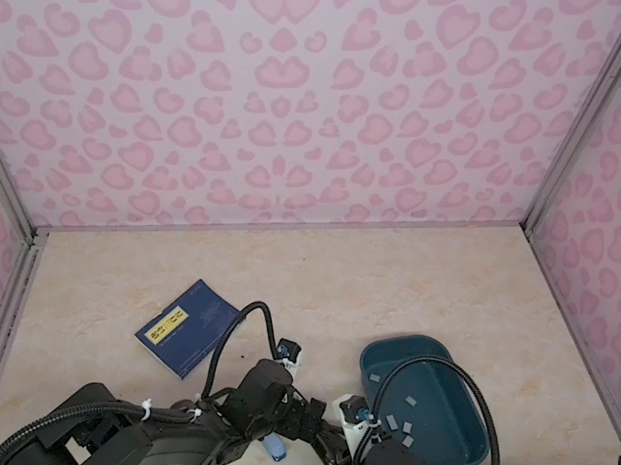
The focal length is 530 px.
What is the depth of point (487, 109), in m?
1.042
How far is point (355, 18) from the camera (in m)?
0.913
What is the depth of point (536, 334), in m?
1.049
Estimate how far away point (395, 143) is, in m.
1.098
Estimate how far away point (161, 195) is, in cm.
119.8
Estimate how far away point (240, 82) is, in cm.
99.7
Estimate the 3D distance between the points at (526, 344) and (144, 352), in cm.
74.5
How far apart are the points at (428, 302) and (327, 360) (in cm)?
26.0
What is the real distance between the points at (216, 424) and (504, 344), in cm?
65.2
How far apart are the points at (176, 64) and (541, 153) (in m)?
0.781
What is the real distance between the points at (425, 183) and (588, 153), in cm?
31.6
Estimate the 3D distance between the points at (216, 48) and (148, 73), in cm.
13.8
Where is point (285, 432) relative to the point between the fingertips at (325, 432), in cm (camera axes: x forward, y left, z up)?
-2.7, 6.7, 0.7
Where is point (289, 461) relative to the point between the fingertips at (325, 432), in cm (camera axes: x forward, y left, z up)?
3.4, 5.6, -5.9
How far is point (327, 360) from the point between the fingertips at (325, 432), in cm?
18.7
